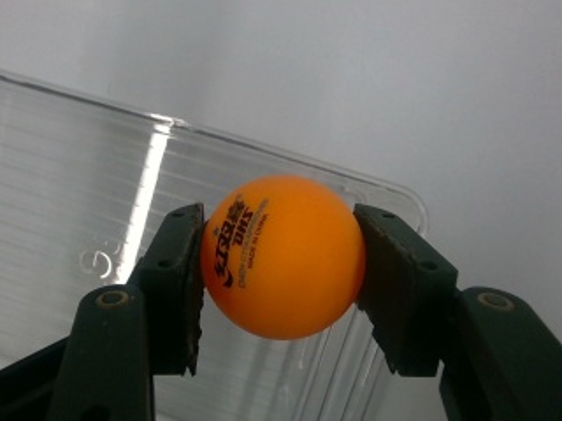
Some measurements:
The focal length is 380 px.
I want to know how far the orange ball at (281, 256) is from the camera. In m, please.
0.072 meters
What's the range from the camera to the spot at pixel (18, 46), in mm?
193 millimeters
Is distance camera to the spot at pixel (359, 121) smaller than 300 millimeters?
yep
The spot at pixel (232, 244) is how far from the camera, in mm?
75 millimeters
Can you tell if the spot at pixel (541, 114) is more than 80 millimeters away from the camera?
yep
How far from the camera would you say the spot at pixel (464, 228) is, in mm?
195 millimeters
